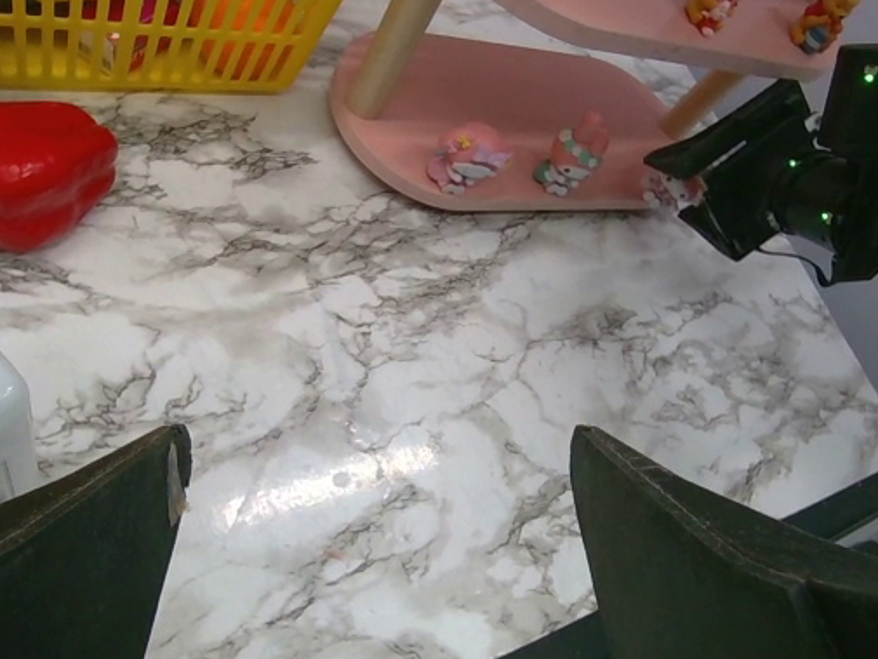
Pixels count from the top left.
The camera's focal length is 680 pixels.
Okay, the yellow basket versus the small orange bear near [816, 28]: which one's closer to the camera?

The yellow basket

Ignore everything else; how wide is the small pink toy near [473, 153]?

~4.3 centimeters

Give me the longest visible dimension of the small pink toy near [473, 153].

~6.2 centimeters

What is the distance between the camera and the small pink toy near [473, 153]?

~48.6 centimeters

In the actual world, the small pink toy near [473, 153] is how far from the small orange bear near [816, 28]?

~28.1 centimeters

